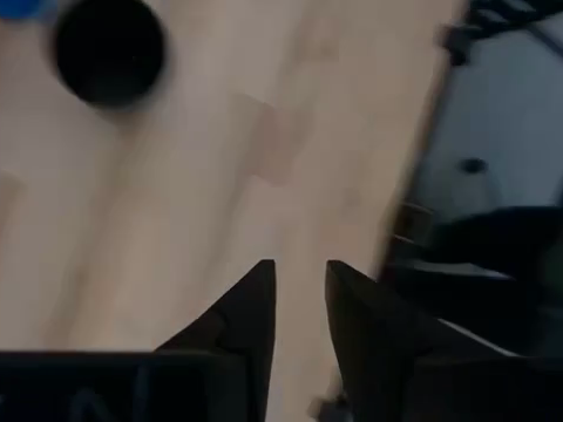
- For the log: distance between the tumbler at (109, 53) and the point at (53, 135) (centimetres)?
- Best guess: 13.6 cm.
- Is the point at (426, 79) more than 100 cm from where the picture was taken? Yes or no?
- no
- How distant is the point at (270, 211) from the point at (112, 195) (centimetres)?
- roughly 16.9 cm
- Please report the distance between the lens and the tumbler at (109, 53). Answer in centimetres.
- 24.7 cm.
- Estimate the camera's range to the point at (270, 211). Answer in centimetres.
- Looks like 43.4 cm.
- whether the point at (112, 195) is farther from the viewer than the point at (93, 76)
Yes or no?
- yes
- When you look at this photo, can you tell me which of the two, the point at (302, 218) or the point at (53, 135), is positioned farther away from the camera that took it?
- The more distant is the point at (302, 218).
